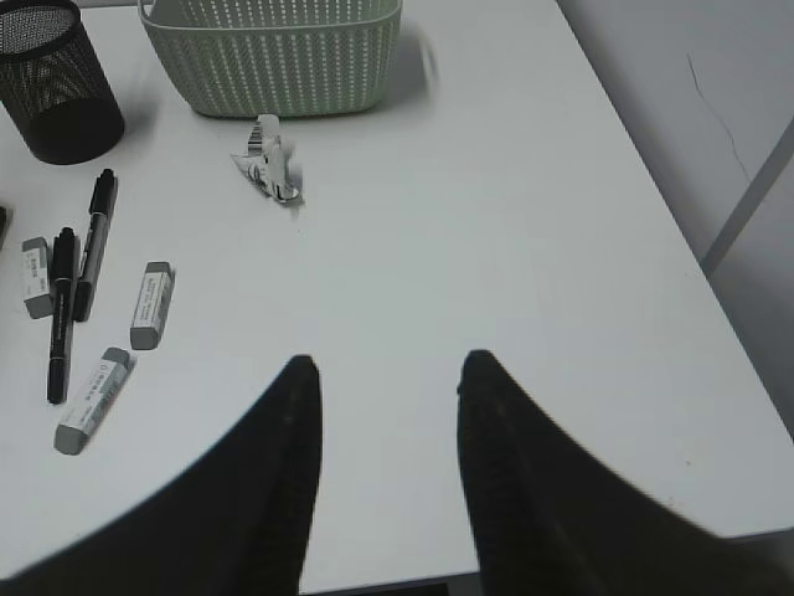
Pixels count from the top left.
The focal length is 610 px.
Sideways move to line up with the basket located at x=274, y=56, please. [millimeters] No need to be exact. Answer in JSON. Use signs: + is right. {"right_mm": -80}
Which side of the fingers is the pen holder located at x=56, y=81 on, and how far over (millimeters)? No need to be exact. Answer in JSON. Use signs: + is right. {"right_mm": -227}
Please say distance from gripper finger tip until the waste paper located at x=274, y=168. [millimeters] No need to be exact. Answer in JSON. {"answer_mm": 348}
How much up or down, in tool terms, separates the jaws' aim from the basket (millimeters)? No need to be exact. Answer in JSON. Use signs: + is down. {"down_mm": -34}
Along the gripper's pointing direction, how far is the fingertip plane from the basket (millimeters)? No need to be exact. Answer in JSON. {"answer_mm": 378}
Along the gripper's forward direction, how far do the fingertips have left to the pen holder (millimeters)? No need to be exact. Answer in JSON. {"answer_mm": 349}
